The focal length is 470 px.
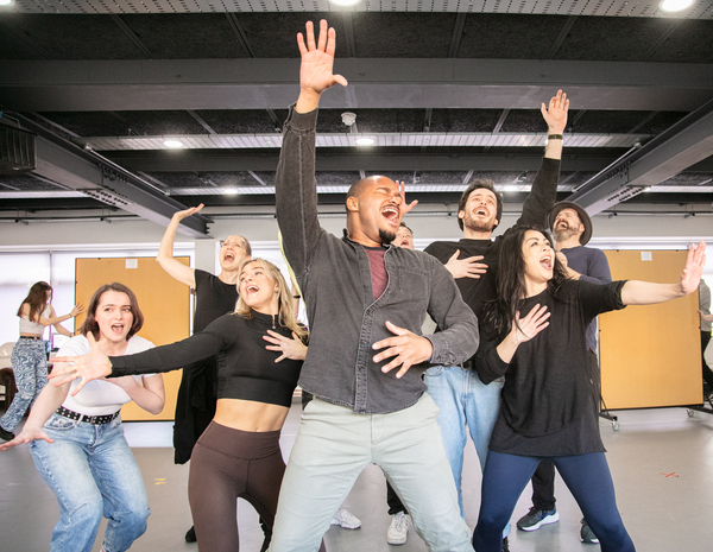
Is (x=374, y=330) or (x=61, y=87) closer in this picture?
(x=374, y=330)

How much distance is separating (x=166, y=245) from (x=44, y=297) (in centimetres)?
361

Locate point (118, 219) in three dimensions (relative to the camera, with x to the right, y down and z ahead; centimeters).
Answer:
(-458, -110, 899)

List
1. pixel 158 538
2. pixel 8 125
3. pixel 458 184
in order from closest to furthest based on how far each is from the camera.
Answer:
1. pixel 158 538
2. pixel 8 125
3. pixel 458 184

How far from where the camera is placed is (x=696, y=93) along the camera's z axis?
3973mm

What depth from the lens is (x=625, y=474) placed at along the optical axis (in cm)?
375

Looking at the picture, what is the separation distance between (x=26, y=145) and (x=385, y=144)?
12.0 ft

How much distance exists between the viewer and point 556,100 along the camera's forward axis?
242 cm

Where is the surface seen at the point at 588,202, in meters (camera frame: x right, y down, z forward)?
(3.51, -1.11, 7.07)

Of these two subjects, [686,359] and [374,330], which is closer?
[374,330]

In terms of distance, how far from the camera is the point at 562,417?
1.74 metres

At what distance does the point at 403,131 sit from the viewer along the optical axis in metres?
5.41

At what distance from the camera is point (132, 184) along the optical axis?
252 inches

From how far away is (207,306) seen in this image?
2738mm

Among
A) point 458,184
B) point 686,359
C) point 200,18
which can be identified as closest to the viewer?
point 200,18

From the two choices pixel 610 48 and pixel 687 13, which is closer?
pixel 687 13

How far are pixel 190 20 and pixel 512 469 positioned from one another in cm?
355

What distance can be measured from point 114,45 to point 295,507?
12.7 feet

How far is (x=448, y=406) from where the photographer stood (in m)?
2.02

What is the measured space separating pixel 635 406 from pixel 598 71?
13.4 ft

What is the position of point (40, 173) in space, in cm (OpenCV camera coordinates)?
(-340, -110, 504)

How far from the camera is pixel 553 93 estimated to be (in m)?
3.85

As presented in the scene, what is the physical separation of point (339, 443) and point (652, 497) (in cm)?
301
